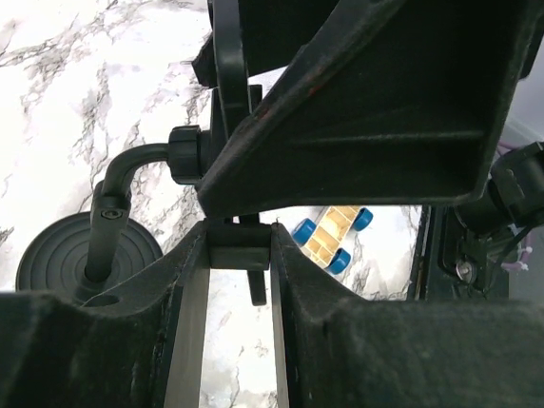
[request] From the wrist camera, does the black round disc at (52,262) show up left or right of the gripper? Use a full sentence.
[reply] In this image, the black round disc at (52,262) sits on the gripper's left.
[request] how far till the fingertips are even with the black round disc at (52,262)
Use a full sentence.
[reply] Counting only the direction the gripper points, the black round disc at (52,262) is ahead of the jaw tips by 0.056 meters.
